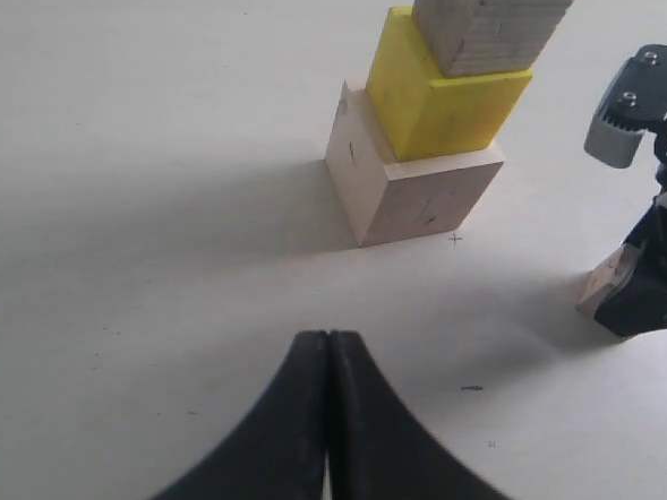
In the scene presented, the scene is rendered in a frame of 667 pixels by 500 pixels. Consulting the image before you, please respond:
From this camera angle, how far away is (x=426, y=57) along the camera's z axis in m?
0.279

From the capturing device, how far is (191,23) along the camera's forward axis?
1.514 feet

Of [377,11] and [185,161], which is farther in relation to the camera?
[377,11]

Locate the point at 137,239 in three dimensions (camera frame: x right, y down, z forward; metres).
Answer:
(-0.123, -0.007, 0.351)

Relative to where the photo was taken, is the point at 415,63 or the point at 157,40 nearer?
the point at 415,63

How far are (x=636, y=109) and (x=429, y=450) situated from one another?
0.782 feet

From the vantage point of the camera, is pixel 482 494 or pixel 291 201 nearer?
pixel 482 494

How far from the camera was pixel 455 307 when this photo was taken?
37.0 centimetres

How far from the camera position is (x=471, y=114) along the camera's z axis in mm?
302

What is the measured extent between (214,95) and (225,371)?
0.218m

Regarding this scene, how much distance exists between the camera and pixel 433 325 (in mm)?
360

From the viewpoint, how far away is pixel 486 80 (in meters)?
0.281

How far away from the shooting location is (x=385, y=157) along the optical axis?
12.62 inches

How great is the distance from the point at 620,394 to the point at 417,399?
13.4 centimetres

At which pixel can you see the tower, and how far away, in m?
(432, 136), 0.308 m

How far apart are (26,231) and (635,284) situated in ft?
1.186

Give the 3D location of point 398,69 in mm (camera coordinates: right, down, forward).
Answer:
(35, -98, 298)

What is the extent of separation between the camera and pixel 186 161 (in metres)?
0.388
